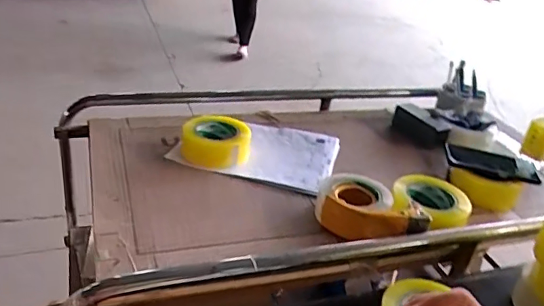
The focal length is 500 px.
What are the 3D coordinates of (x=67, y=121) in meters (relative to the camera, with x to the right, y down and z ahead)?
(-0.413, -0.064, 1.008)

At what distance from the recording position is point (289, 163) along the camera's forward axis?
3.061 ft

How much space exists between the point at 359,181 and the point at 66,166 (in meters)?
0.663

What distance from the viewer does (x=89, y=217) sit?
120.0 cm

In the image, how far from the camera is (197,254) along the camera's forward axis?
2.331ft

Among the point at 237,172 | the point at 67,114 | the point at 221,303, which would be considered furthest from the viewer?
the point at 67,114

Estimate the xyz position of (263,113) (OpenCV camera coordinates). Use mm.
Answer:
(-19, -90, 1128)

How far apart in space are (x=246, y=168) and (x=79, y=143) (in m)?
0.376

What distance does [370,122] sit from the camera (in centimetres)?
118.1

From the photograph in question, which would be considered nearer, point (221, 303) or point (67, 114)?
point (221, 303)

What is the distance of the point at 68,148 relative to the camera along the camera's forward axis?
103.8 cm

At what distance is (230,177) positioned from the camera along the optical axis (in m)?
0.887

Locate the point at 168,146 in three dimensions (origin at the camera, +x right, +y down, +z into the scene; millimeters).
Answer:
(-198, -12, 958)

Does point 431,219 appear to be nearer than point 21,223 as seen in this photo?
Yes

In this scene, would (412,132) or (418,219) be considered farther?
(412,132)

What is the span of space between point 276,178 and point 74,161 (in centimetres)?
48.1

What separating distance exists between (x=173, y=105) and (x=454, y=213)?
606 millimetres

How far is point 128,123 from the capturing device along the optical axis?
1038mm

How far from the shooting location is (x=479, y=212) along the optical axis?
861 millimetres

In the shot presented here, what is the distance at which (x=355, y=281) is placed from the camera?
29.60 inches

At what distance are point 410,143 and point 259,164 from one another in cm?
36.8

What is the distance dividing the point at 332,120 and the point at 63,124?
1.923 ft

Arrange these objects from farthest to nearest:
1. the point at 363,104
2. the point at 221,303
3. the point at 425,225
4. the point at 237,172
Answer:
the point at 363,104, the point at 237,172, the point at 425,225, the point at 221,303
